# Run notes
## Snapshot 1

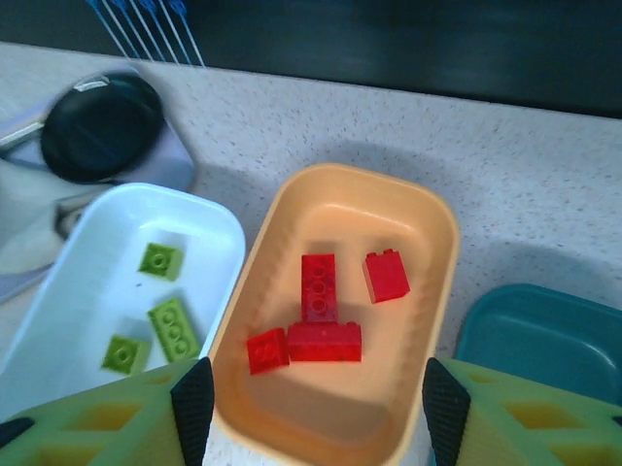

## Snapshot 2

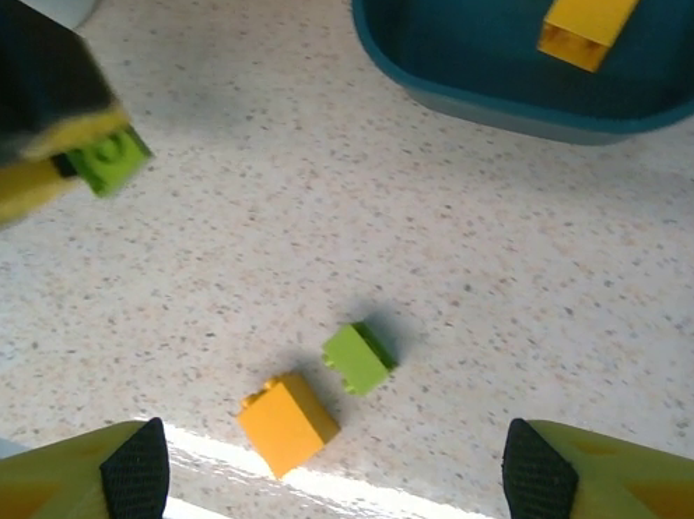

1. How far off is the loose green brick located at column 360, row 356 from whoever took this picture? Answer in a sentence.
The depth is 267 mm.
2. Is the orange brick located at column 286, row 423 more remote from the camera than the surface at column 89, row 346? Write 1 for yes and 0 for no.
0
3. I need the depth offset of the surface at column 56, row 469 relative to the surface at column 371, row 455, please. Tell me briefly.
Looks like -222 mm.
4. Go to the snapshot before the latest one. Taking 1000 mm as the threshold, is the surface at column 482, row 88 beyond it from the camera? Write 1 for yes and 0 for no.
0
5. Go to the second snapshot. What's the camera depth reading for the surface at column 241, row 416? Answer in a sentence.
The surface at column 241, row 416 sits about 278 mm away.
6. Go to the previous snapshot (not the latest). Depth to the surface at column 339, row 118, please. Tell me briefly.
Depth: 443 mm.
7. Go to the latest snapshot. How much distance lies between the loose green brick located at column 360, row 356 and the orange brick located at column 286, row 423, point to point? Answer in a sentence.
They're about 50 mm apart.
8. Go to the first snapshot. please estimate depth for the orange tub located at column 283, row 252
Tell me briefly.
375 mm.
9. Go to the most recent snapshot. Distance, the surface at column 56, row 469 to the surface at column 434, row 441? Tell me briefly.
Approximately 241 mm.
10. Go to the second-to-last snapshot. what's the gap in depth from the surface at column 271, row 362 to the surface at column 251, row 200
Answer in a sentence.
It's 86 mm deeper.
